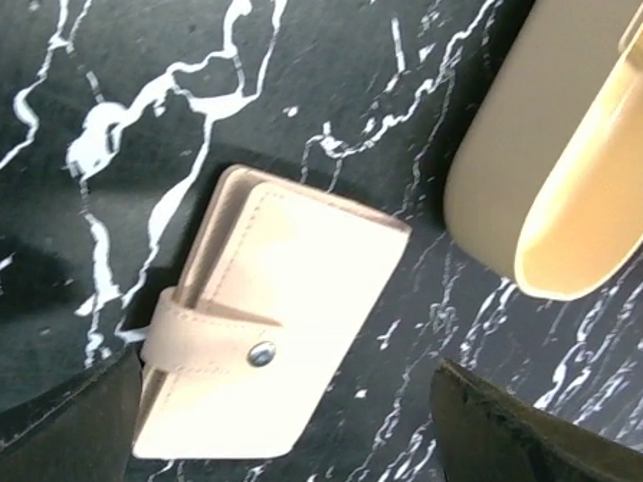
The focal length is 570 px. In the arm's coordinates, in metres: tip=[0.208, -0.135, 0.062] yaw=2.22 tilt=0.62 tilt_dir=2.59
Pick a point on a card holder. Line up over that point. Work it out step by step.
Card holder: at (291, 264)
Spot straight below the gripper: (226, 300)
Gap right in the picture: about 0.023 m
Gap up in the picture: about 0.005 m
Picture right, in the arm's axes = (cos(yaw), sin(yaw)) = (cos(2.22), sin(2.22)) = (-0.605, 0.797)
Picture up, in the arm's axes = (-sin(yaw), cos(yaw)) = (-0.797, -0.605)
Move = gap right * picture right + gap up * picture up = 0.023 * (-0.605, 0.797) + 0.005 * (-0.797, -0.605) = (-0.018, 0.015) m
Goal = tip + move = (0.208, -0.135) + (-0.018, 0.015) = (0.190, -0.120) m
Length of the move = sqrt((-0.018)^2 + 0.015^2) = 0.023 m
Lined up before the move (within 0.02 m)? 0.023 >= 0.02, so no
